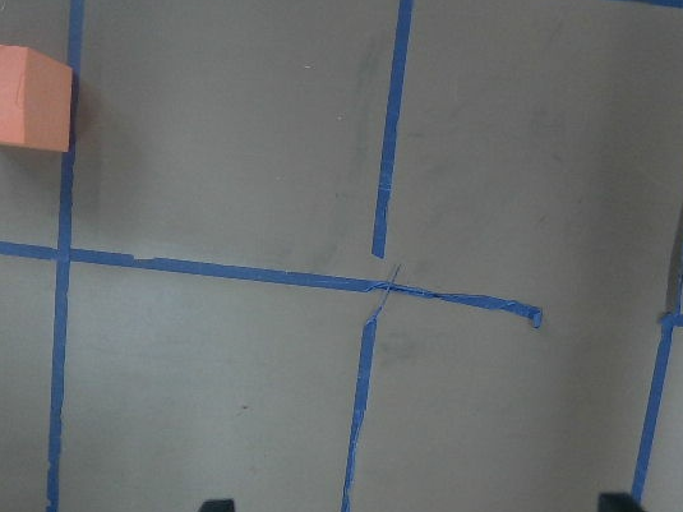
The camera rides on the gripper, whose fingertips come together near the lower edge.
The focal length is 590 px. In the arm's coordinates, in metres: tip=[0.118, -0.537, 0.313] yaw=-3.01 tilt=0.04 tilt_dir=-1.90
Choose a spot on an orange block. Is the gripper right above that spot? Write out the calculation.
Orange block: at (13, 90)
Going straight down, the gripper lands at: (381, 341)
Offset right in the image ≈ -0.243 m
Offset up in the image ≈ 0.183 m
Image right, in the arm's axes = (cos(yaw), sin(yaw)) = (cos(-3.01), sin(-3.01)) = (-0.991, -0.131)
Image up, in the arm's axes = (-sin(yaw), cos(yaw)) = (0.131, -0.991)
Move = offset right * image right + offset up * image up = -0.243 * (-0.991, -0.131) + 0.183 * (0.131, -0.991) = (0.265, -0.150) m
New position = tip + move = (0.118, -0.537) + (0.265, -0.150) = (0.383, -0.687) m
Length of the move = sqrt(0.265^2 + (-0.150)^2) = 0.305 m
Lined up (within 0.02 m)? 0.305 >= 0.02, so no
